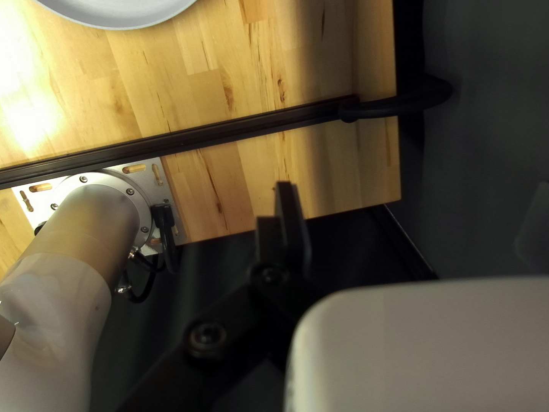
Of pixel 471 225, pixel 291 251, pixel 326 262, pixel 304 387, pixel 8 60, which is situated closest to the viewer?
pixel 304 387

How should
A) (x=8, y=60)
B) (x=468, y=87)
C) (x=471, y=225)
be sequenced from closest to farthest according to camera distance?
(x=8, y=60) → (x=468, y=87) → (x=471, y=225)

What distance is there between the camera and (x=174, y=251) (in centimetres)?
52.9

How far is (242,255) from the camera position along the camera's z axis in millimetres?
812

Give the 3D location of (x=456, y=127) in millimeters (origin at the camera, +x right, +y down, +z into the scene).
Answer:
(214, -92, 495)

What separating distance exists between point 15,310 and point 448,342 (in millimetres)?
313

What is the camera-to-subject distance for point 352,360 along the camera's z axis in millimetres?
67

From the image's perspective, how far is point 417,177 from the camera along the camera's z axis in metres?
0.640

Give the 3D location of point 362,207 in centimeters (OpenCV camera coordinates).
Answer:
(11.3, 0.2, 53.7)

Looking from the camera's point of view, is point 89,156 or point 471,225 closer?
point 89,156

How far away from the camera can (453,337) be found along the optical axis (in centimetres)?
7.0

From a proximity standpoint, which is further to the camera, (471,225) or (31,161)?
(471,225)

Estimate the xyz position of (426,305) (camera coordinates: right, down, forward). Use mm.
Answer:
(28, 18, 76)

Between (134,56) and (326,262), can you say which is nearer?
(134,56)

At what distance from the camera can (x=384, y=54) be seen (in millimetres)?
446

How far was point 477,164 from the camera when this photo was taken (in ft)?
1.553

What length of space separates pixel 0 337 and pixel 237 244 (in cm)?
60.2

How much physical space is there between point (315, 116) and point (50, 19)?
11.66 inches

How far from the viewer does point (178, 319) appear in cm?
68.6

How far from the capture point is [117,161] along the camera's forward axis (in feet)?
1.540

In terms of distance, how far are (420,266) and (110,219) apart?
1.650 ft

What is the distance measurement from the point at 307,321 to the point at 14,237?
0.551 metres

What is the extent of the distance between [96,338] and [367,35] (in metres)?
0.392
